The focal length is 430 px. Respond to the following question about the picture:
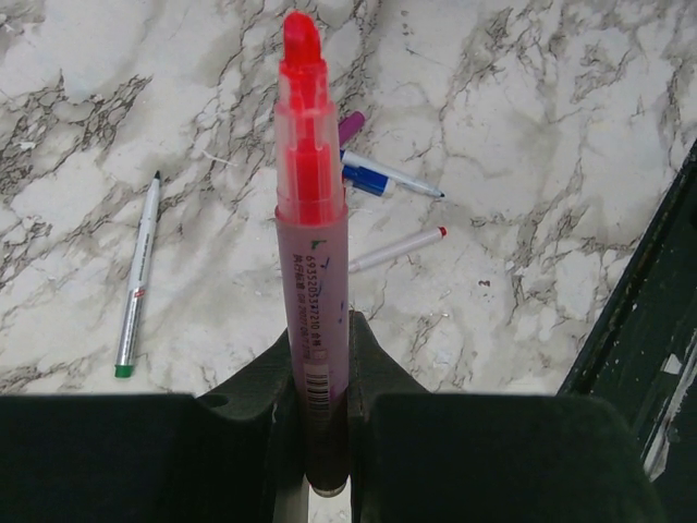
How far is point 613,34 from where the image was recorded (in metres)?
0.390

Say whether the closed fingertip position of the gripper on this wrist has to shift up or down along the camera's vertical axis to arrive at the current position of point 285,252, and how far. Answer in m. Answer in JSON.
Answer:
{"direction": "up", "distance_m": 0.021}

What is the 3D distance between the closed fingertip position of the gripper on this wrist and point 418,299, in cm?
16.9

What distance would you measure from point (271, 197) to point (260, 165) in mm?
25

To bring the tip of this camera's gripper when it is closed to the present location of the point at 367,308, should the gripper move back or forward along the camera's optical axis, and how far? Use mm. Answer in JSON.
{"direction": "forward", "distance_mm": 152}

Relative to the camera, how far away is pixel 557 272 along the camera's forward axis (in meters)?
0.335

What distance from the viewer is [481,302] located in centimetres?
31.8

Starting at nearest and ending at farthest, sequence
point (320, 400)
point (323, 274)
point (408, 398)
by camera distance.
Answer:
1. point (408, 398)
2. point (323, 274)
3. point (320, 400)

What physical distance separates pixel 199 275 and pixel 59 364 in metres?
0.098

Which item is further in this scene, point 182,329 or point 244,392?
point 182,329

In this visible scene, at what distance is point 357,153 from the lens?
1.051 feet

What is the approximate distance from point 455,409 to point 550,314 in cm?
32.8

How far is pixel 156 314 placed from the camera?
0.900 feet

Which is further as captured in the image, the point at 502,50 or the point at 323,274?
the point at 502,50

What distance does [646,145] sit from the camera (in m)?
0.375

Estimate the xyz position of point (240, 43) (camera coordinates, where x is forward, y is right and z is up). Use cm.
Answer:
(31.9, -8.4, 16.8)

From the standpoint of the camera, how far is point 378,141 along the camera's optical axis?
325 millimetres

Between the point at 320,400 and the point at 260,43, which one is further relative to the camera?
the point at 260,43

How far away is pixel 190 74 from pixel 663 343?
0.423 m

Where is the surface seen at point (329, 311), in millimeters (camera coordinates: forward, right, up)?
(71, -4, -7)

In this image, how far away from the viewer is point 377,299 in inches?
11.95

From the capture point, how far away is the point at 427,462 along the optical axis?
3.1 cm

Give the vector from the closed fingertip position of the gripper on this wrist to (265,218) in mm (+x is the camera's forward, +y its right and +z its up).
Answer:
(149, -54, 53)

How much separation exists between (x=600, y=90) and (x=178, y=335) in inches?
15.81

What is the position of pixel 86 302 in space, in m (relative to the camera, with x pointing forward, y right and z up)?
(0.268, -0.168, -0.022)

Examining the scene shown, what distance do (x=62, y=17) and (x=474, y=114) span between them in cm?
31.1

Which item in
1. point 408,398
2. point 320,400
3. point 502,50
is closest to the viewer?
point 408,398
